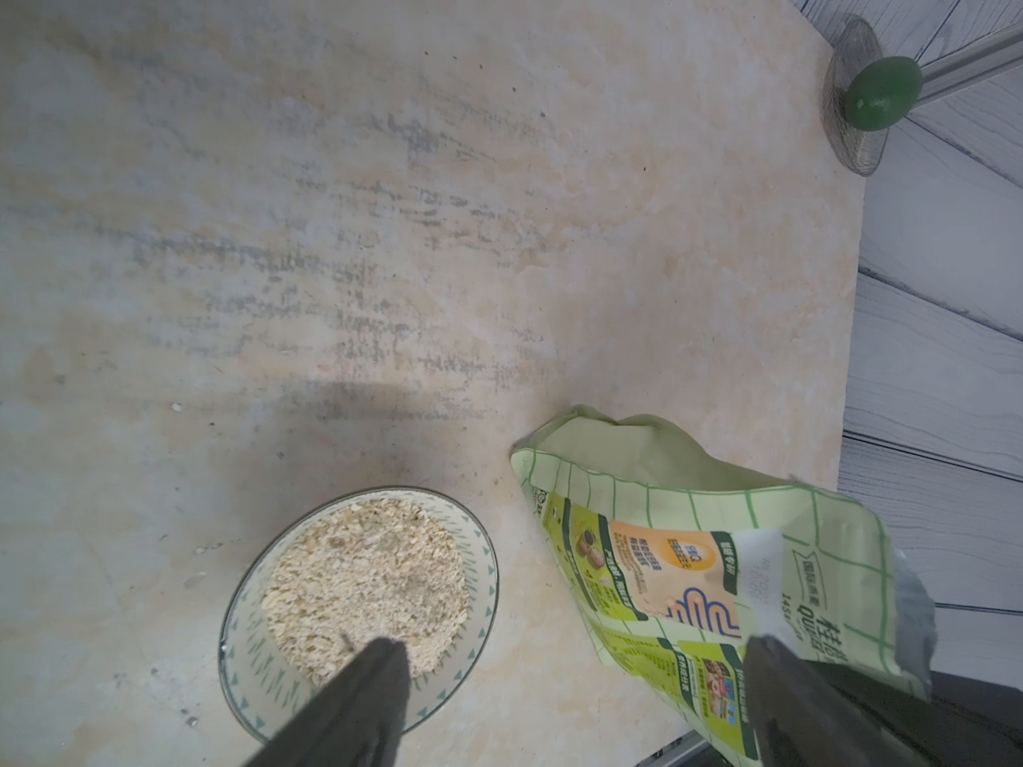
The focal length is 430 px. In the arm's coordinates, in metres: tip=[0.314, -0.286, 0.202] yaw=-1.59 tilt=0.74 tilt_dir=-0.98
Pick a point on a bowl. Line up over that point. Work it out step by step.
Bowl: pixel (268, 691)
Going straight down, the gripper lands at: (385, 498)
Gap right in the image ~ -0.052 m
Gap up in the image ~ -0.068 m
Image right, in the arm's axes = (cos(yaw), sin(yaw)) = (cos(-1.59), sin(-1.59)) = (-0.019, -1.000)
Image up, in the arm's axes = (-sin(yaw), cos(yaw)) = (1.000, -0.019)
Move = gap right * image right + gap up * image up = -0.052 * (-0.019, -1.000) + (-0.068) * (1.000, -0.019) = (-0.067, 0.053) m
New position = tip + move = (0.314, -0.286) + (-0.067, 0.053) = (0.247, -0.233) m
Length of the move = sqrt((-0.067)**2 + 0.053**2) = 0.085 m
Lined up before moving (within 0.02 m)? 0.085 >= 0.02, so no
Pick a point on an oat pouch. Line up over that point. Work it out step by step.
Oat pouch: pixel (707, 555)
Going straight down, the gripper lands at: (385, 498)
Gap right in the image ~ 0.093 m
Gap up in the image ~ -0.011 m
Image right, in the arm's axes = (cos(yaw), sin(yaw)) = (cos(-1.59), sin(-1.59)) = (-0.019, -1.000)
Image up, in the arm's axes = (-sin(yaw), cos(yaw)) = (1.000, -0.019)
Move = gap right * image right + gap up * image up = 0.093 * (-0.019, -1.000) + (-0.011) * (1.000, -0.019) = (-0.013, -0.093) m
New position = tip + move = (0.314, -0.286) + (-0.013, -0.093) = (0.301, -0.379) m
Length of the move = sqrt((-0.013)**2 + (-0.093)**2) = 0.094 m
Lined up before moving (within 0.02 m)? 0.094 >= 0.02, so no
